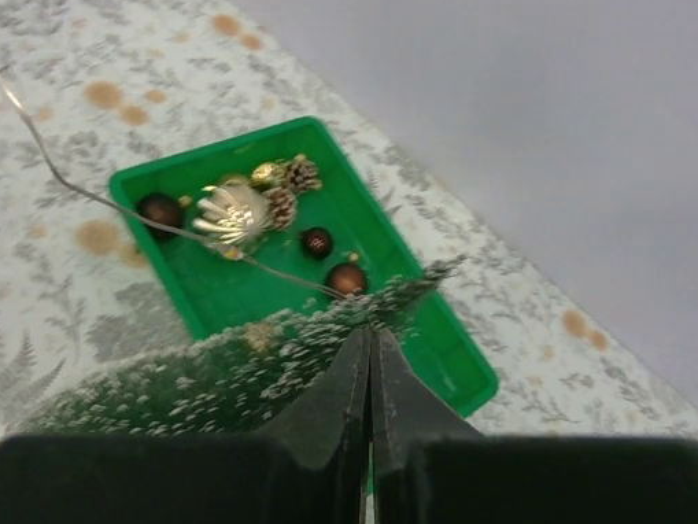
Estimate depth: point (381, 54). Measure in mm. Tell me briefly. Roughly 655 mm.
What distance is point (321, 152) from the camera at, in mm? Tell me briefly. Point (321, 152) sits about 629 mm away.
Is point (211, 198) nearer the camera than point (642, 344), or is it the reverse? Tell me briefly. Point (211, 198) is the nearer one.
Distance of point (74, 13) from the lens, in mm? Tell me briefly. Roughly 658 mm from the viewpoint.
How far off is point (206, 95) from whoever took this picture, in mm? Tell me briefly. The camera is 666 mm from point (206, 95).
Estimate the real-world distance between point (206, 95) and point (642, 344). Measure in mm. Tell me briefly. Estimated: 644 mm.
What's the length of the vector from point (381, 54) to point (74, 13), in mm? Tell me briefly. Around 371 mm.
